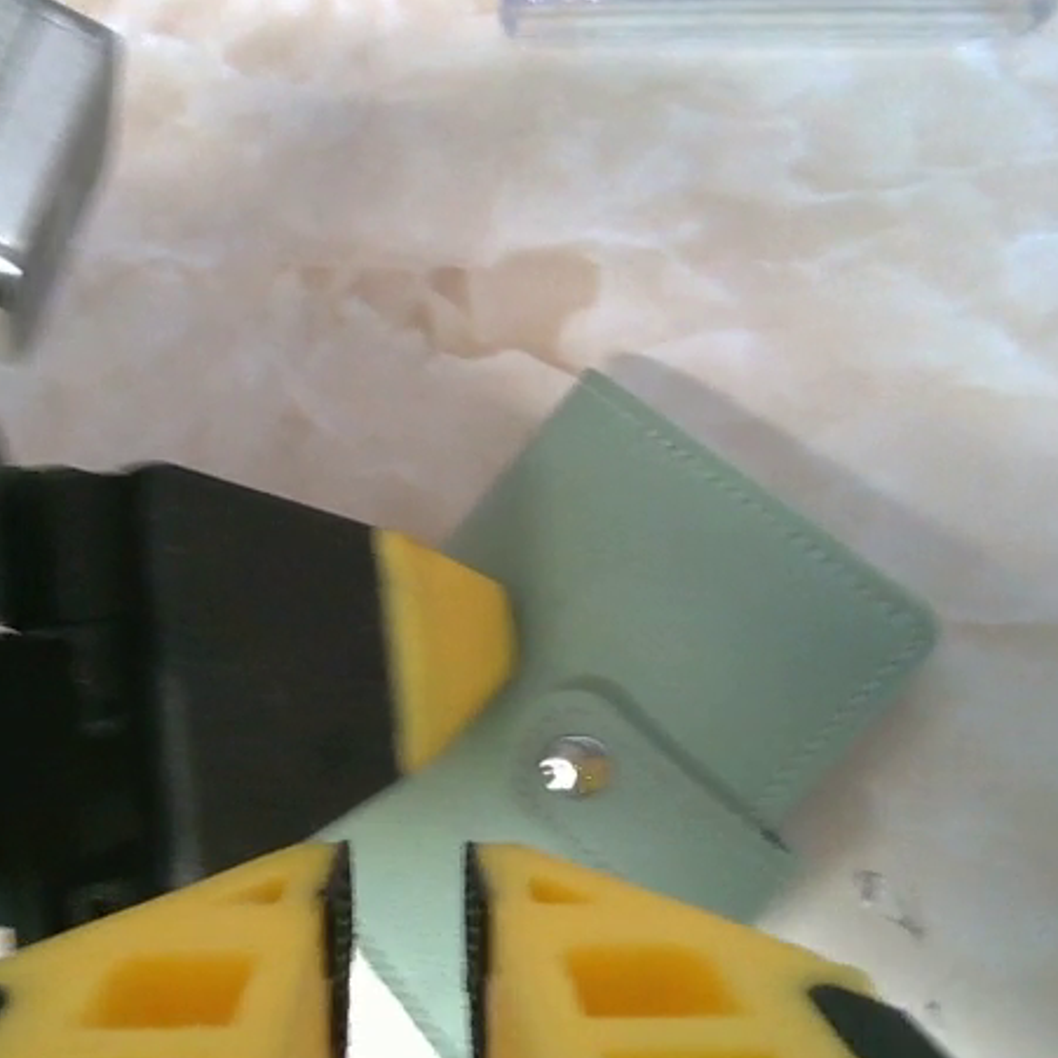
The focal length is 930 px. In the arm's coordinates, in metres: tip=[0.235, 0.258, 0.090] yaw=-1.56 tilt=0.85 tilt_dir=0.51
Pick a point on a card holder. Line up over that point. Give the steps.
Card holder: pixel (711, 589)
Where the gripper would land: (606, 852)
Error right in the image ~ 0.021 m
Error up in the image ~ 0.042 m
Image right, in the arm's axes = (cos(yaw), sin(yaw)) = (cos(-1.56), sin(-1.56)) = (0.011, -1.000)
Image up, in the arm's axes = (-sin(yaw), cos(yaw)) = (1.000, 0.011)
Move = error right * image right + error up * image up = 0.021 * (0.011, -1.000) + 0.042 * (1.000, 0.011) = (0.042, -0.021) m
Goal = tip + move = (0.235, 0.258) + (0.042, -0.021) = (0.277, 0.237) m
Length of the move = sqrt(0.042**2 + (-0.021)**2) = 0.047 m
Lined up already (within 0.02 m)? 0.047 >= 0.02, so no
